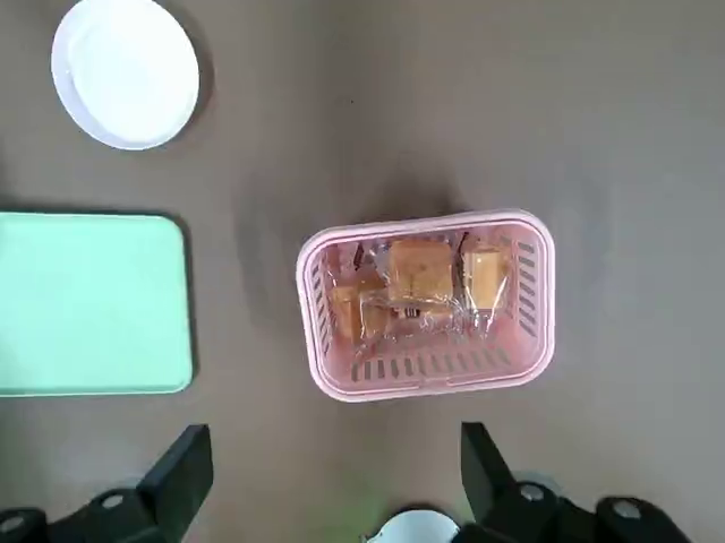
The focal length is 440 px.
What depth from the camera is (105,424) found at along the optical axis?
0.68 meters

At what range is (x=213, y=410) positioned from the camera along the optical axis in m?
0.68

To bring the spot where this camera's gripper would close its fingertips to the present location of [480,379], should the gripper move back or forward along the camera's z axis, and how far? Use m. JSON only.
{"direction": "forward", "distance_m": 0.342}

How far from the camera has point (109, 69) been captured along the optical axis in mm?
557

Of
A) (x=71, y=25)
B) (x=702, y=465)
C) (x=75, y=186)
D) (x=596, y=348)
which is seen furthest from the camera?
(x=702, y=465)

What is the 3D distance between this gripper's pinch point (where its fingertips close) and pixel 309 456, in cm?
59.0

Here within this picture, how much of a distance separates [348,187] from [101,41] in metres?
0.36

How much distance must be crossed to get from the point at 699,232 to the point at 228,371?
0.70 metres

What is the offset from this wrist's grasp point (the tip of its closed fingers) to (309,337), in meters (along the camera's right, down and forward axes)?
(-0.051, 0.016, 0.330)

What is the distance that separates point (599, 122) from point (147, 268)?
0.65 meters

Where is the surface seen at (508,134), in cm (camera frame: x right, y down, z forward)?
(18.8, -18.3, 57.1)

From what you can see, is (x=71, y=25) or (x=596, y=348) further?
(x=596, y=348)

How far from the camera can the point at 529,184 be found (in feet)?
1.93

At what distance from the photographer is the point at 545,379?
2.142ft

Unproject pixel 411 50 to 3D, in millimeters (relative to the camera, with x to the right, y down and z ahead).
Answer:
(60, -281, 549)

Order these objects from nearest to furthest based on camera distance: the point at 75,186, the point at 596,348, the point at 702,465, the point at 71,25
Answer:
the point at 71,25
the point at 75,186
the point at 596,348
the point at 702,465

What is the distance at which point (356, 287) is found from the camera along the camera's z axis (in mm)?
554

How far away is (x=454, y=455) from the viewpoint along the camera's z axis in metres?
0.69

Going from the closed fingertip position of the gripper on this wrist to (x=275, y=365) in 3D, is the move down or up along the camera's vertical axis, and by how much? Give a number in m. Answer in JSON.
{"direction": "down", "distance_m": 0.084}

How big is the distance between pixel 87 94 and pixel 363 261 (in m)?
0.42

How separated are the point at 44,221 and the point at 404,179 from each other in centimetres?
50.2

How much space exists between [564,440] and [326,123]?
0.59 meters

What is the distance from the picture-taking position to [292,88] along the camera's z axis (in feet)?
1.85

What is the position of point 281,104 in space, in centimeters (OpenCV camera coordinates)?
(-10.7, -22.0, 56.8)

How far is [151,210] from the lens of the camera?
1.977 ft

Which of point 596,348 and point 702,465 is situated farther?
point 702,465

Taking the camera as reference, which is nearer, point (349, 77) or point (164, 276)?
point (349, 77)
